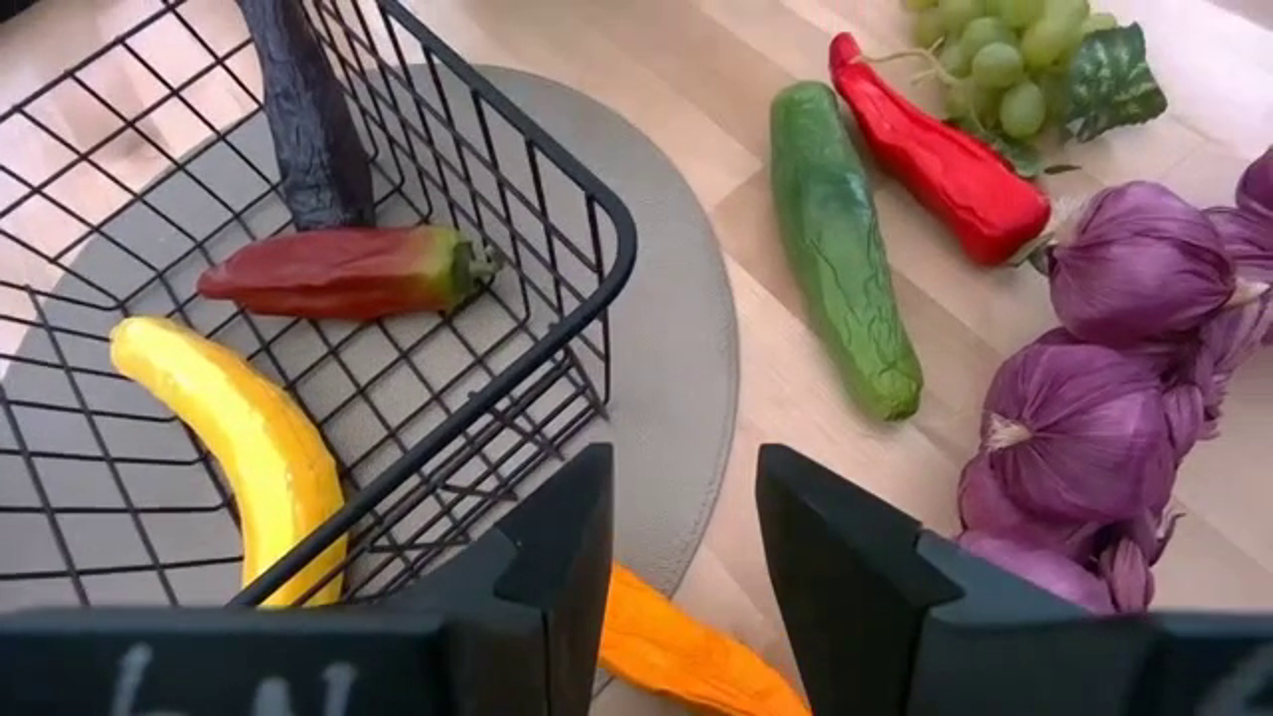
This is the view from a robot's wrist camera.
Q: Would swinging the camera left bring the dark purple eggplant at pixel (325, 168) closer to the middle of the image?
A: Yes
Q: For a grab at the centre of this view, which way should the robot correct to get the dark purple eggplant at pixel (325, 168), right or left?
A: Left
Q: Measured horizontally, which side edge of the photo is a longer distance from the red pepper at pixel (991, 207): right or left?
A: Left
